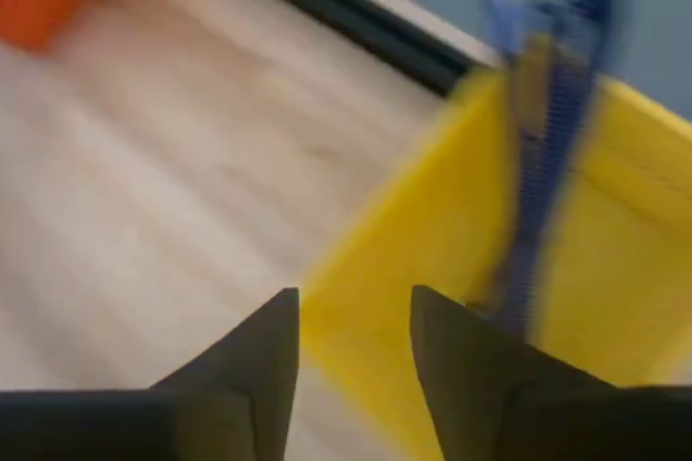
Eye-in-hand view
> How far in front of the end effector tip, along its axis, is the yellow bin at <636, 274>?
The yellow bin at <636, 274>: 3.1in.
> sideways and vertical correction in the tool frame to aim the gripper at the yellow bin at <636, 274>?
Go 5.4in to the right and 1.2in down.
